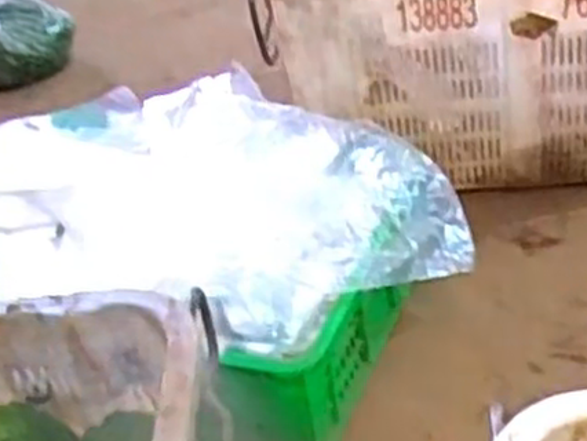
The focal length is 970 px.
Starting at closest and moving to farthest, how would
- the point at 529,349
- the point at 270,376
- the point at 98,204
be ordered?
1. the point at 270,376
2. the point at 529,349
3. the point at 98,204

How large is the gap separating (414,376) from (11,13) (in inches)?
46.45

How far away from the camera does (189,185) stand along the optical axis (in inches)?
47.32

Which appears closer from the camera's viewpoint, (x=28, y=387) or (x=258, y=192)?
(x=28, y=387)

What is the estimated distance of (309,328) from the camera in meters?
1.06

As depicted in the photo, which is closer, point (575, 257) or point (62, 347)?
point (62, 347)

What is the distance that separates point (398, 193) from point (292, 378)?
0.868 feet

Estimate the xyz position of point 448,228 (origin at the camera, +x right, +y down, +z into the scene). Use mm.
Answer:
(185, 9, 1151)

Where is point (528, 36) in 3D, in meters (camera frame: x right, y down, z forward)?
(0.293, -0.230, 1.194)

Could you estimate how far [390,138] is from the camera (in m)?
1.21

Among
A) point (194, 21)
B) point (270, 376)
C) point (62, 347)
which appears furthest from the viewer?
point (194, 21)

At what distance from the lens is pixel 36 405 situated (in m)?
0.82

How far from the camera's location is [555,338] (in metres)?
1.11

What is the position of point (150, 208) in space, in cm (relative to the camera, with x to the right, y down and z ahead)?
(-17.2, -1.4, 119.1)

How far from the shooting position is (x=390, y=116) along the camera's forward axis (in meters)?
1.31

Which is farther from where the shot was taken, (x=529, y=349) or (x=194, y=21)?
(x=194, y=21)

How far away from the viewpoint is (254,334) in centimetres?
99.6

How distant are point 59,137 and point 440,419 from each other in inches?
26.32

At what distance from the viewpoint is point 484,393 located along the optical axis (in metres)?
1.08

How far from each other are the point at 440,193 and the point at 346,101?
213mm

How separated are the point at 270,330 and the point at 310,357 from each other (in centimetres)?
5.0

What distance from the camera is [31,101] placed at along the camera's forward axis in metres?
1.80

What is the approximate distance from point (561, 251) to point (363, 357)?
289mm
